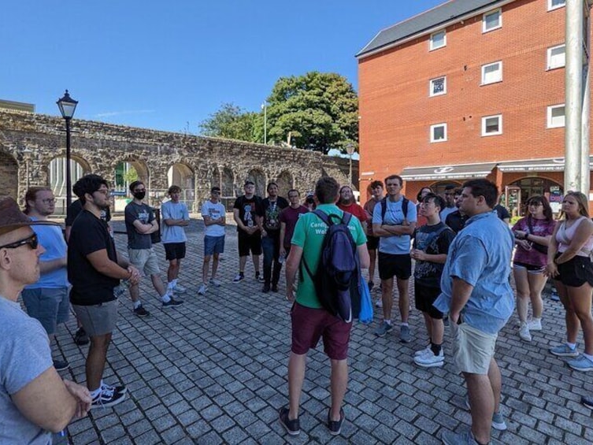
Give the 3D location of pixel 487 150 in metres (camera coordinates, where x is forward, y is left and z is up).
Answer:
(19.51, -10.55, 4.02)

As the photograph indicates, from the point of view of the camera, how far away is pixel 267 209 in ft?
21.2

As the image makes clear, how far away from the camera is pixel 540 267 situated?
4369mm

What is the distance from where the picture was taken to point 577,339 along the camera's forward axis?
4.31 m

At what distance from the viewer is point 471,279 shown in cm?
230

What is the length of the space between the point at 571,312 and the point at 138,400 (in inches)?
173

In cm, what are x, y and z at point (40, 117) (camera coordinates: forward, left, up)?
(1632, 1223, 500)

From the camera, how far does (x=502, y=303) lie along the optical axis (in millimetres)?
2375

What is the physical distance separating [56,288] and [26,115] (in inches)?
688

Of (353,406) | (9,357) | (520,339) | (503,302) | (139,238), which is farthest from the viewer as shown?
(139,238)

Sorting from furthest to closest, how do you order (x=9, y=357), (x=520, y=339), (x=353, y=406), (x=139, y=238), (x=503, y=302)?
(x=139, y=238), (x=520, y=339), (x=353, y=406), (x=503, y=302), (x=9, y=357)

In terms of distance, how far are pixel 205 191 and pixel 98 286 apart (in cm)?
2049

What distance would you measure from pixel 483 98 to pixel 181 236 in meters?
19.9

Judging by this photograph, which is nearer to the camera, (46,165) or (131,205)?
(131,205)

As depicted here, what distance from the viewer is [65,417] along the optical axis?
1210mm

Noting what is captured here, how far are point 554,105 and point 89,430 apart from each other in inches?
850

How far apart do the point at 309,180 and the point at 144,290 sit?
2394cm

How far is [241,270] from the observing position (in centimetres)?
698

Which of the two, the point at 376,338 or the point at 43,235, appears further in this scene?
the point at 376,338

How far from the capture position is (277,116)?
123 ft

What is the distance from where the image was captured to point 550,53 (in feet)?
56.9

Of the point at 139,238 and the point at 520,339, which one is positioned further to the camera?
the point at 139,238

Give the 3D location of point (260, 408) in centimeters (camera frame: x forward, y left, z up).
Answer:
(292, 31, -156)
